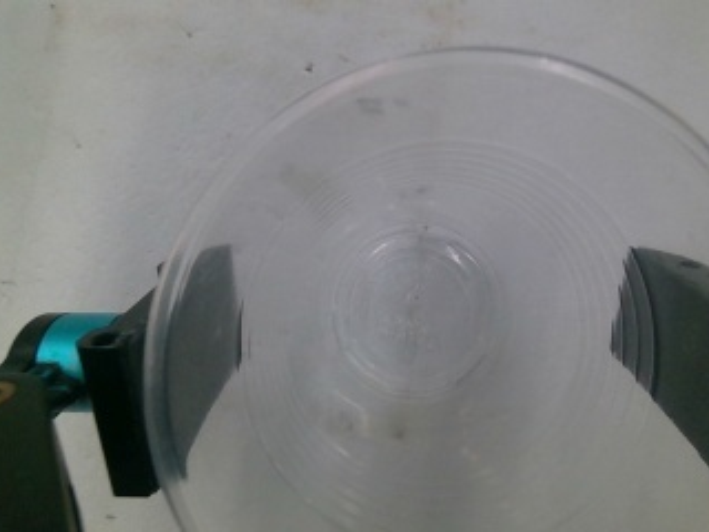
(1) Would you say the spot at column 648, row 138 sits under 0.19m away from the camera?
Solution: yes
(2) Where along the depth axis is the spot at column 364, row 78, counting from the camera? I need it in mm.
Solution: 146
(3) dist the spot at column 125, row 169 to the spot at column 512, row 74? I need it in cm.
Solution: 11.9
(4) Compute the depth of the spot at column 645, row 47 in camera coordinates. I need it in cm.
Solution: 14.3
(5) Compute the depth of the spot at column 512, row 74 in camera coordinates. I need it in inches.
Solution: 5.4
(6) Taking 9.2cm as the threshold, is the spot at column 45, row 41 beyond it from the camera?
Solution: yes
